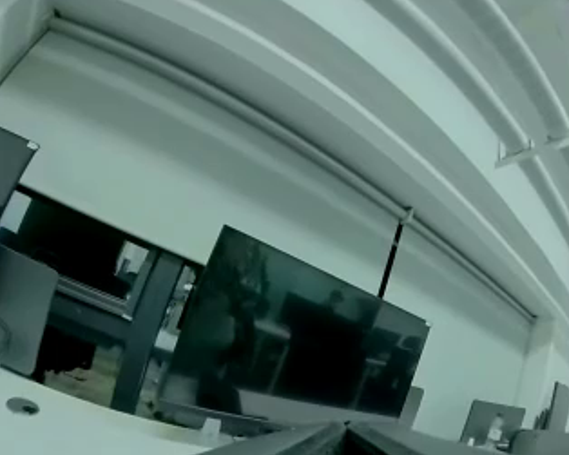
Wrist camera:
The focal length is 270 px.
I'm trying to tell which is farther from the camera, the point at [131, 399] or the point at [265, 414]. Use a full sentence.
Of the point at [131, 399] and the point at [265, 414], the one farther from the camera is the point at [131, 399].

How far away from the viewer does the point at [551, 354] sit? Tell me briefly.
The camera depth at the point at [551, 354] is 1430 millimetres.

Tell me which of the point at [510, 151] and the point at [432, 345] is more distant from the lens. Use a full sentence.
Comparing the point at [432, 345] and the point at [510, 151], the more distant object is the point at [432, 345].

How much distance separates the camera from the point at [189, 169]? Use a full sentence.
The camera sees the point at [189, 169] at a depth of 940 millimetres.

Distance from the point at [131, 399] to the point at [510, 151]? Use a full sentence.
distance from the point at [510, 151] to the point at [131, 399] is roughly 1658 millimetres

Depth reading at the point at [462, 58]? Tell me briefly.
The camera depth at the point at [462, 58] is 748 millimetres.

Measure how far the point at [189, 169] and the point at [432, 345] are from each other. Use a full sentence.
The straight-line distance between the point at [189, 169] and the point at [432, 345] is 1358 millimetres.

